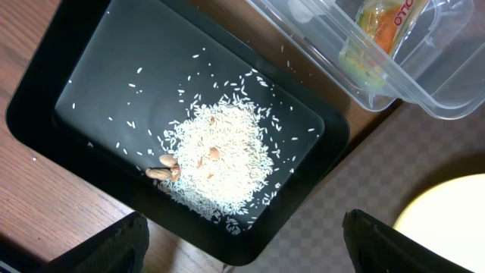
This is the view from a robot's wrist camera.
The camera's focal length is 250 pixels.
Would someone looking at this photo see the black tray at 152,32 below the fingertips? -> no
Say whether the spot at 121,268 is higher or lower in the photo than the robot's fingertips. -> lower
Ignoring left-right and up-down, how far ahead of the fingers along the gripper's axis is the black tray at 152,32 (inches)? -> 7.5 inches
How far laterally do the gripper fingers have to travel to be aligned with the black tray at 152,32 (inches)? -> left 3.5 inches
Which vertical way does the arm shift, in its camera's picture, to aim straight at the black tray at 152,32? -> up
